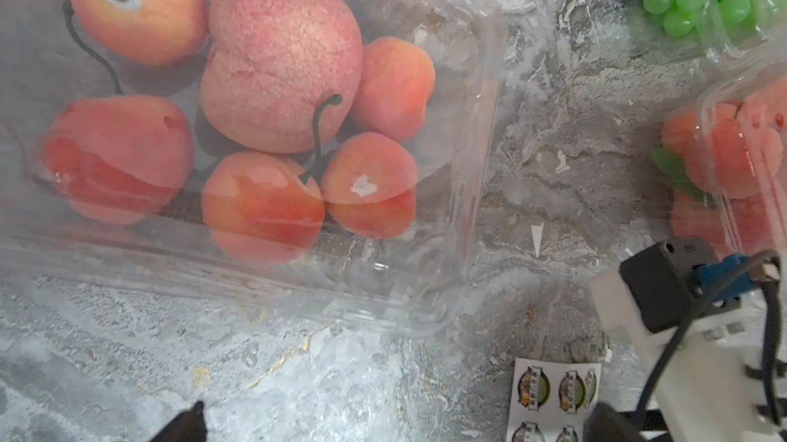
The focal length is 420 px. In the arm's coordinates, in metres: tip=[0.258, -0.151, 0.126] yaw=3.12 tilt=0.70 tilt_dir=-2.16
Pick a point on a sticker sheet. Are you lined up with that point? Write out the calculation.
Sticker sheet: pixel (554, 389)
Where the gripper would land if lowered vertically: (294, 323)
Error right in the picture ≈ 0.158 m
Error up in the picture ≈ -0.051 m
Picture right, in the arm's axes = (cos(yaw), sin(yaw)) = (cos(3.12), sin(3.12)) = (-1.000, 0.022)
Picture up, in the arm's axes = (-sin(yaw), cos(yaw)) = (-0.022, -1.000)
Move = error right × picture right + error up × picture up = 0.158 × (-1.000, 0.022) + (-0.051) × (-0.022, -1.000) = (-0.157, 0.054) m
Goal = tip + move = (0.258, -0.151) + (-0.157, 0.054) = (0.101, -0.097) m
Length of the move = √((-0.157)² + 0.054²) = 0.166 m
Lined up (within 0.02 m)? 0.166 ≥ 0.02, so no
